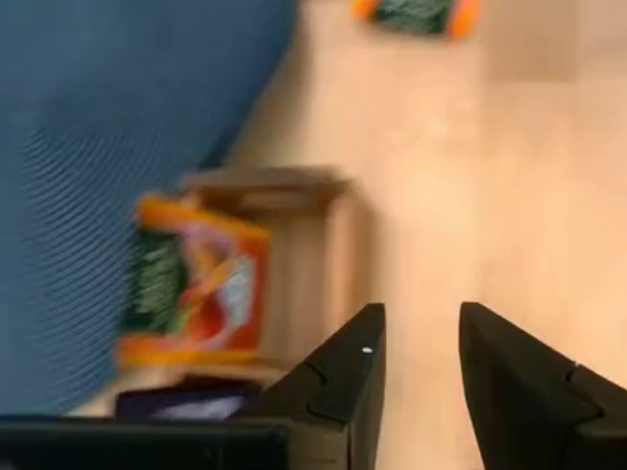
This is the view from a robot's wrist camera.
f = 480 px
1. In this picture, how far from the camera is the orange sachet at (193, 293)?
20.2 centimeters
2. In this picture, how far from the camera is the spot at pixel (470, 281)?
22.2 centimeters
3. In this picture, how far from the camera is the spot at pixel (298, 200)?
21.9 centimeters
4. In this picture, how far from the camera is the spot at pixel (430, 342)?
22.1 centimeters
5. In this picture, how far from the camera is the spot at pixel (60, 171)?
30.1 centimeters
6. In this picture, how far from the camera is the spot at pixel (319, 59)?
27.2 centimeters
